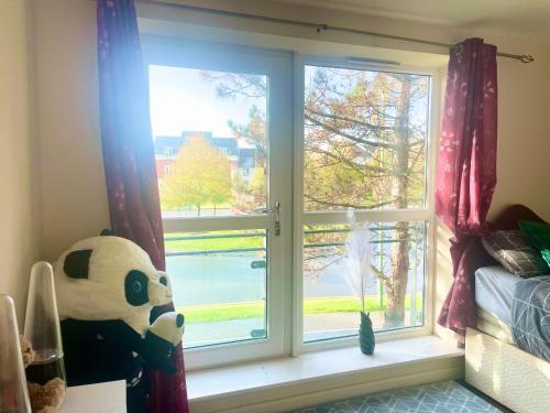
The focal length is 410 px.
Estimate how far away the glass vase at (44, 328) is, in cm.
108.0
